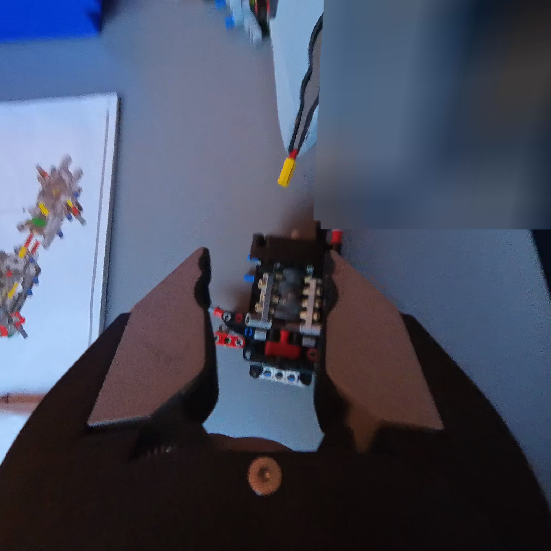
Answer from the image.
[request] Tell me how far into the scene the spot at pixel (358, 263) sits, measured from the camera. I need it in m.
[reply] 0.217 m or so.
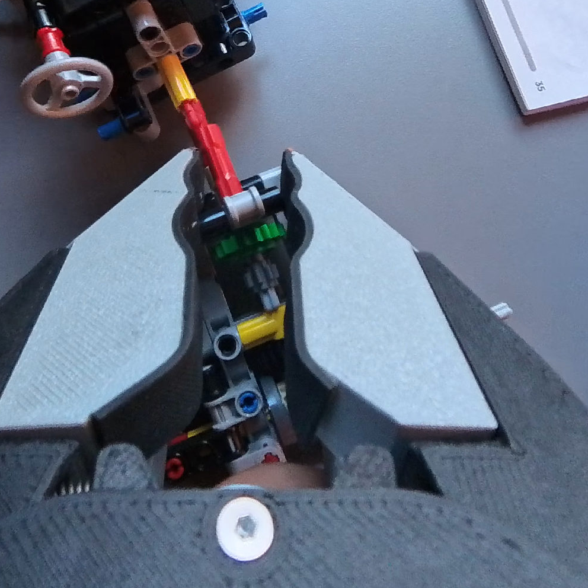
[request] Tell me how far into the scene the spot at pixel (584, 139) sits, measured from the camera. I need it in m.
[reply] 0.173 m or so.
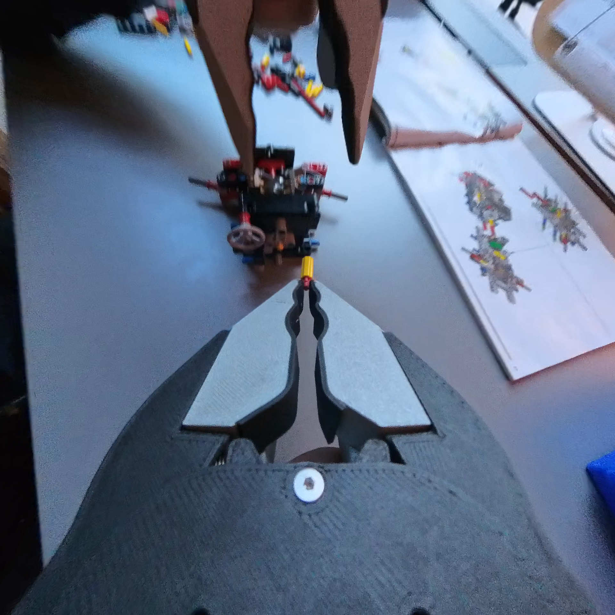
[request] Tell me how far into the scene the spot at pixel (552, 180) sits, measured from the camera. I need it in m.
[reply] 0.307 m or so.
